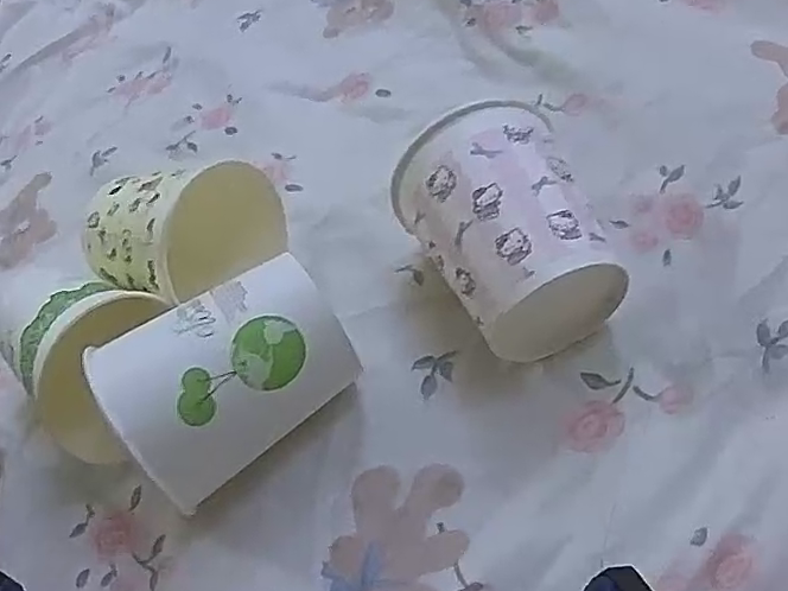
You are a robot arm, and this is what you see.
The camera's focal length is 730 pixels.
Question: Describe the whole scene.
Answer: A wrinkled pale cloth printed with pink flowers and brown bear-like shapes fills the view. Three cups lie close together on the left, one pale yellow, one white with green circles and one with a green band near its rim, while a pinkish cup with small dark-outlined figures lies apart on the right. Dark tips, likely of the gripper, show at the bottom edge.

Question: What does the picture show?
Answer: Four patterned cups that look like paper lie on their sides on a pale floral cloth.

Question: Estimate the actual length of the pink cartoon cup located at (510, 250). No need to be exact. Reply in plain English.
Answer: 9cm, roughly.

